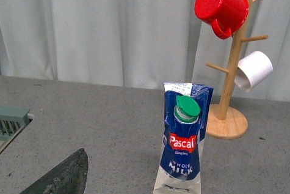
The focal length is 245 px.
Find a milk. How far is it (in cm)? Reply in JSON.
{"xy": [180, 170], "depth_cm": 30.7}
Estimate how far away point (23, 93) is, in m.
0.675
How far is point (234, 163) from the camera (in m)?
0.493
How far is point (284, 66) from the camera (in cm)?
66.5
